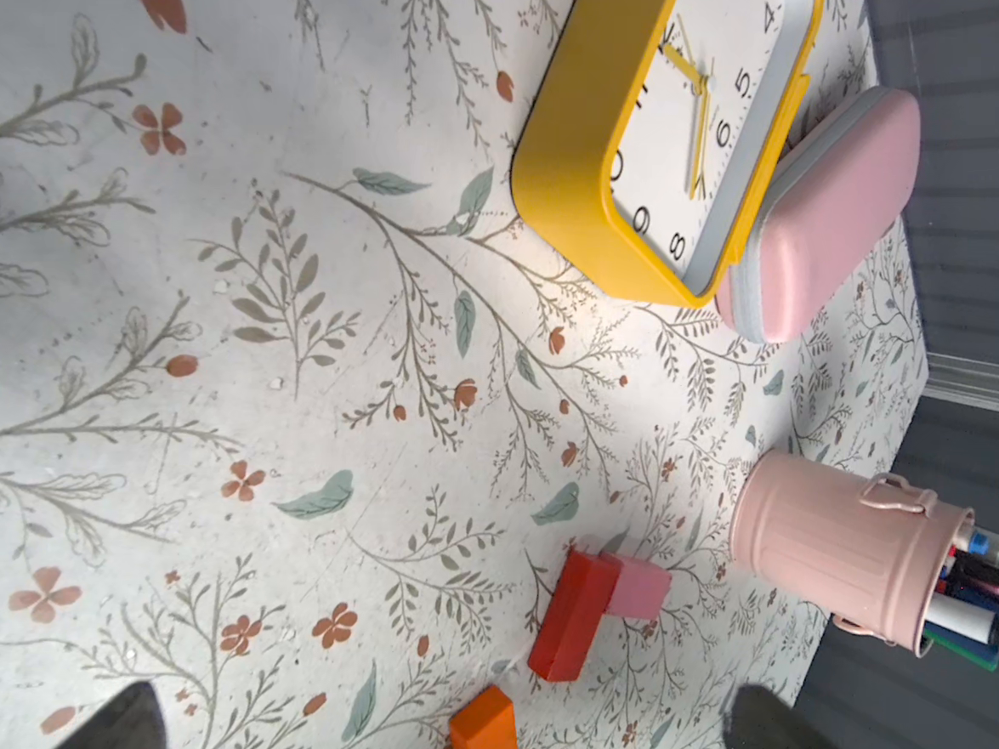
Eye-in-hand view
[request] Lateral offset direction of the pink pen pot at 843,553 relative to the TCP: left or right?
[reply] right
[request] How far are the tips of the gripper jaws from the red block at 569,619, in m?
[reply] 0.203 m
[request] Distance of the pink pen pot at 843,553 from the lens, in m?
[reply] 0.358 m
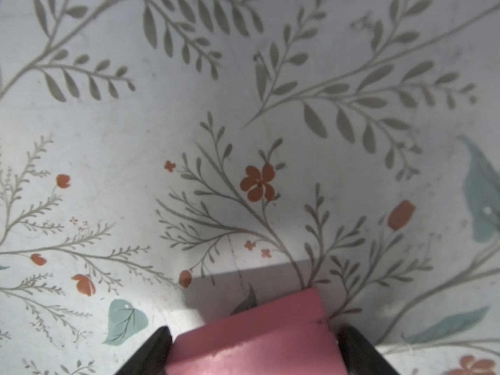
[request] How far are the tips of the gripper jaws from the pink block at 256,359, in m?
[reply] 0.013 m
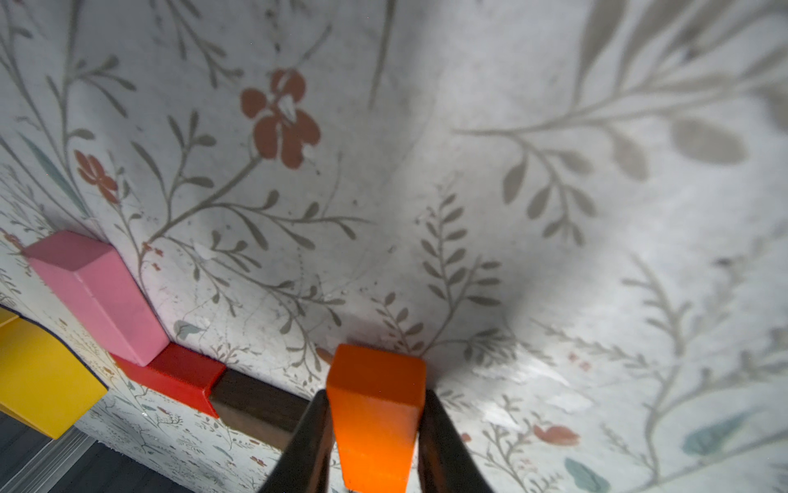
[request] How far are the tips of the gripper jaws from the long orange block at 374,383, in m?
[reply] 0.017 m
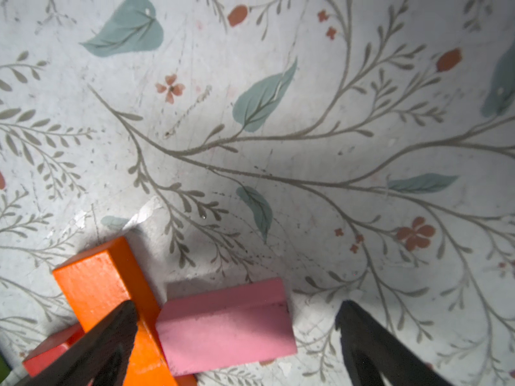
[request] How far are the tips of the gripper jaws from the orange block at 105,278, in m?
[reply] 0.061 m
